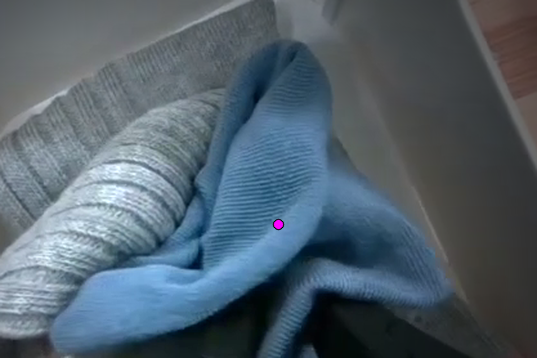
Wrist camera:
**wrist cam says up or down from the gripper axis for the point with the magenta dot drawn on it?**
up

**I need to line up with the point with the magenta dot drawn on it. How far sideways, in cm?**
left by 0.3

